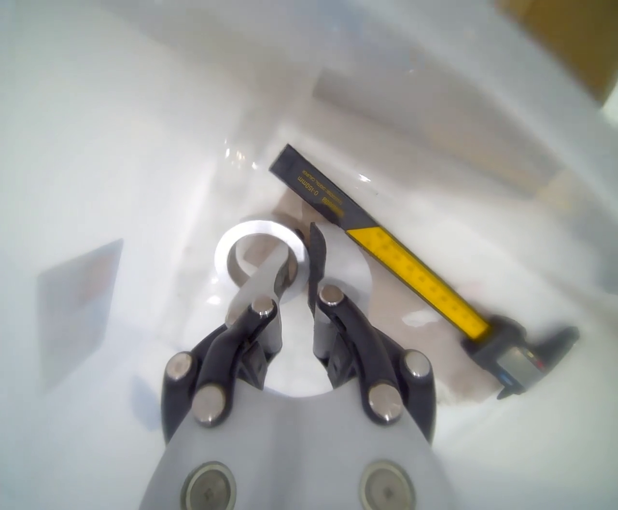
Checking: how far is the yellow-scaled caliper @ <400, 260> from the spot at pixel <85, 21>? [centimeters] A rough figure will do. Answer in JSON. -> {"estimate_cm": 20}
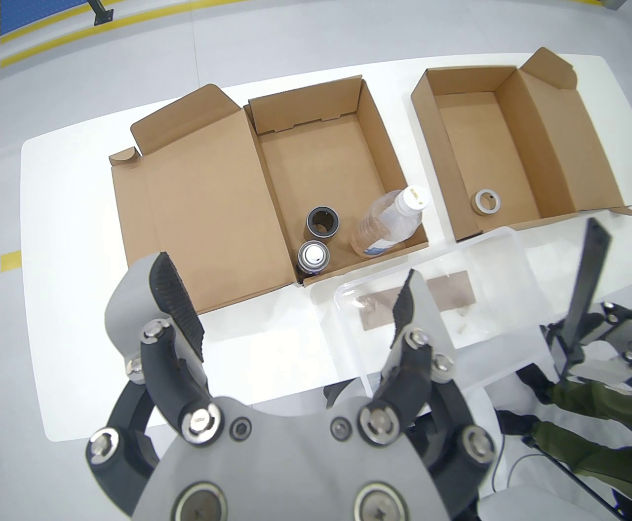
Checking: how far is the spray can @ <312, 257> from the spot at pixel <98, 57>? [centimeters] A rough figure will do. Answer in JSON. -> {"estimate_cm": 215}
